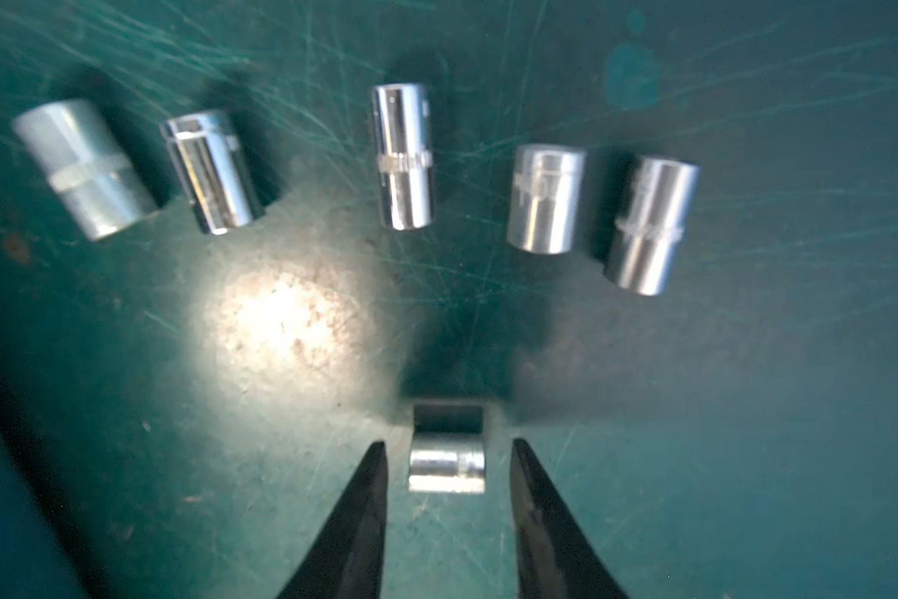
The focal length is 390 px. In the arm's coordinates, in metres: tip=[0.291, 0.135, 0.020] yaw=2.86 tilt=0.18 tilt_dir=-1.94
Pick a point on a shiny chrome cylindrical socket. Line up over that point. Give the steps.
Shiny chrome cylindrical socket: at (548, 166)
Going straight down, the gripper lands at: (441, 477)
Error right in the picture ≈ 0.020 m
Error up in the picture ≈ 0.070 m
Picture right, in the arm's axes = (cos(yaw), sin(yaw)) = (cos(2.86), sin(2.86)) = (-0.961, 0.278)
Picture up, in the arm's axes = (-sin(yaw), cos(yaw)) = (-0.278, -0.961)
Move = error right × picture right + error up × picture up = 0.020 × (-0.961, 0.278) + 0.070 × (-0.278, -0.961) = (-0.039, -0.062) m
Goal = tip + move = (0.291, 0.135) + (-0.039, -0.062) = (0.252, 0.073) m
Distance to move = √((-0.039)² + (-0.062)²) = 0.073 m
Already lined up (within 0.02 m)? 0.073 ≥ 0.02, so no
